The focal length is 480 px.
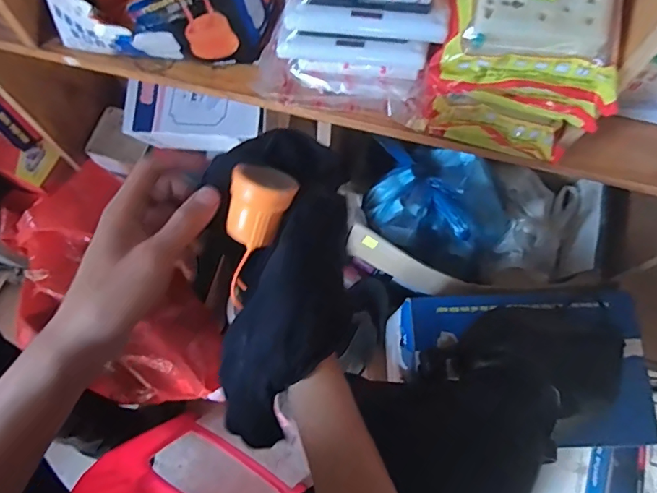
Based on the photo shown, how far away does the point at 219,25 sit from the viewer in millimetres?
503

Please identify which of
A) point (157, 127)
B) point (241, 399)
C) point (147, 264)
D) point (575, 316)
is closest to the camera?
point (147, 264)

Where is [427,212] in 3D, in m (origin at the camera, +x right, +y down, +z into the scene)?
(0.156, -0.053, 0.758)

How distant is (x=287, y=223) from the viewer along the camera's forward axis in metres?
0.333

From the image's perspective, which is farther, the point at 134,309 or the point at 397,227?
the point at 397,227

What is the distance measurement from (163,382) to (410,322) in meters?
0.485

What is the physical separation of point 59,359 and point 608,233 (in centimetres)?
75.6

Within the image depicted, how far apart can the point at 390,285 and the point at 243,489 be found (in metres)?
0.556

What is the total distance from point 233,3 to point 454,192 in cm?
43.3

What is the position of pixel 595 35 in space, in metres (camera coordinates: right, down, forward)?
(0.209, -0.166, 0.381)

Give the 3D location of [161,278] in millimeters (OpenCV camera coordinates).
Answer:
(-115, 22, 328)

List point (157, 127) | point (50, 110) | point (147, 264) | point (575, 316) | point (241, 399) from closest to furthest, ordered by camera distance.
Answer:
1. point (147, 264)
2. point (241, 399)
3. point (575, 316)
4. point (157, 127)
5. point (50, 110)

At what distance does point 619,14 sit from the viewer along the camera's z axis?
1.297 ft

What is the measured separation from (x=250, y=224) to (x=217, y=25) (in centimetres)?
28.7

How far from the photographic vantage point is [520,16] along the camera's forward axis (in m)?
0.383

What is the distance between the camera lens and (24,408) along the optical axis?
0.995 feet

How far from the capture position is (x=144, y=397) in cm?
89.0

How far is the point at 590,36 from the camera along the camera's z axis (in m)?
0.381

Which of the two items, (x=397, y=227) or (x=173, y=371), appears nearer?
(x=397, y=227)

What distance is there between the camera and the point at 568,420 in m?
0.564

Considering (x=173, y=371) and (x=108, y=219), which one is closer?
(x=108, y=219)

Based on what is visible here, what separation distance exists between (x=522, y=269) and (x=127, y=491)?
2.162 feet

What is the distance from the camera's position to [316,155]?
1.094 ft
